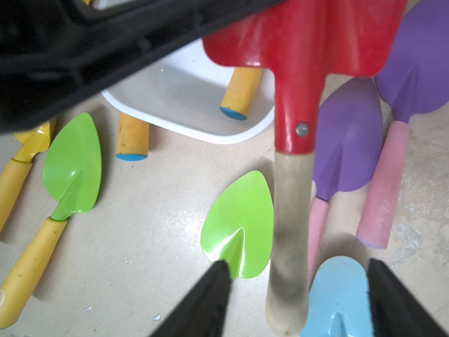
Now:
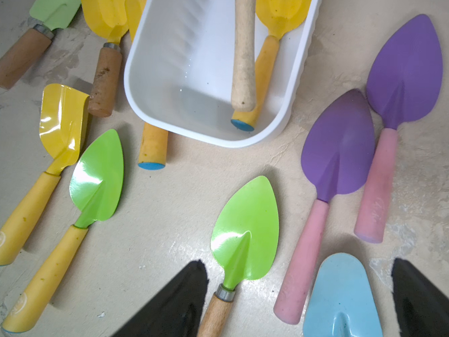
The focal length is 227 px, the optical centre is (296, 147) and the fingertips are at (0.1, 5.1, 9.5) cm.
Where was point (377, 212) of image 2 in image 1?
[383, 216]
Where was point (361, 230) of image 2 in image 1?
[365, 235]
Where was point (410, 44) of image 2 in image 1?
[430, 21]
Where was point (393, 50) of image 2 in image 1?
[411, 27]
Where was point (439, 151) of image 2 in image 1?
out of view
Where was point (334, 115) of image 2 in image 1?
[339, 104]
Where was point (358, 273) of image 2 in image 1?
[357, 275]
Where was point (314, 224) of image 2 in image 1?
[312, 225]
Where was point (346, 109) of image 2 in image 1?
[352, 98]
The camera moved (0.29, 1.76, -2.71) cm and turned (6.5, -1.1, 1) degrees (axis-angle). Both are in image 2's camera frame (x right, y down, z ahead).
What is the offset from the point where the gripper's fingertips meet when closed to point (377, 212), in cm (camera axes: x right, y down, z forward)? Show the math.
Match in image 1: (383, 216)
Lens distortion: small
Corrected for the turn = (383, 216) rotated by (-6.5, 1.1, -1) degrees = (393, 244)
Disparity in y = 244 - 212 = 32 px
Pixels from centre = 244 - 147 = 97 px
Depth = (focal length × move down - pixels from centre × move ahead) / disparity = (227 × 1.76 - 97 × (-2.71)) / 32 = (399.52 - (-262.87)) / 32 = 662.39 / 32 = 20.7 cm
Right of the camera ≈ 7.4 cm
Down from the camera ≈ 5.5 cm
From the fingertips = (right, down, depth) - fingertips = (7.4, 5.5, 20.7) - (0.1, 5.1, 9.5) = (7.3, 0.4, 11.2) cm
Between the fingers? no
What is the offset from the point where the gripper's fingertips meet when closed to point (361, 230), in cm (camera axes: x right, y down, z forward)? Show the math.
Match in image 1: (365, 235)
Lens distortion: small
Corrected for the turn = (365, 235) rotated by (-6.5, 1.1, -1) degrees = (375, 265)
Disparity in y = 265 - 230 = 35 px
Pixels from centre = 265 - 147 = 118 px
Depth = (focal length × move down - pixels from centre × move ahead) / disparity = (227 × 1.76 - 118 × (-2.71)) / 35 = (399.52 - (-319.78)) / 35 = 719.3 / 35 = 20.6 cm
Right of the camera ≈ 5.9 cm
Down from the camera ≈ 7.1 cm
From the fingertips = (right, down, depth) - fingertips = (5.9, 7.1, 20.6) - (0.1, 5.1, 9.5) = (5.8, 2.0, 11.1) cm
Between the fingers? no
